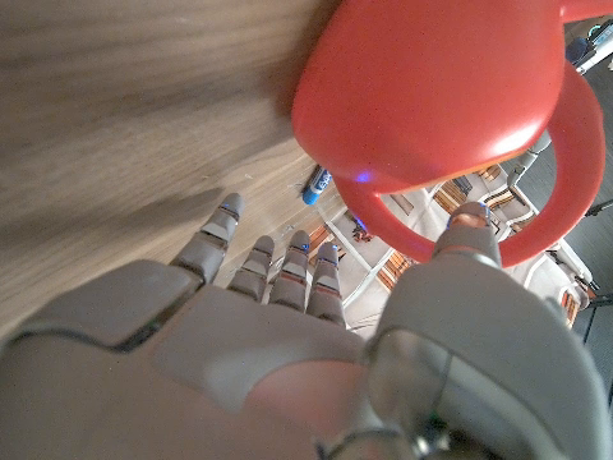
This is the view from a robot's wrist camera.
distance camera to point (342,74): 0.128 meters
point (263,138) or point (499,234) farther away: point (499,234)
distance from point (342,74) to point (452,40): 0.044 meters
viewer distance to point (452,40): 0.112 meters
